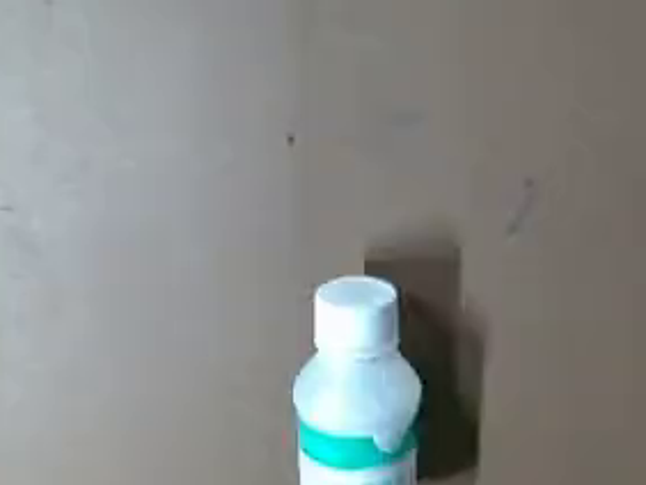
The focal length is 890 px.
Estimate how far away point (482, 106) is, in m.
0.303
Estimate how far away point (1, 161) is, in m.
0.328
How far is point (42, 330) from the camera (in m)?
0.353
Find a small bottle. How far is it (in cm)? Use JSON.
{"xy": [360, 390], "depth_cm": 30.7}
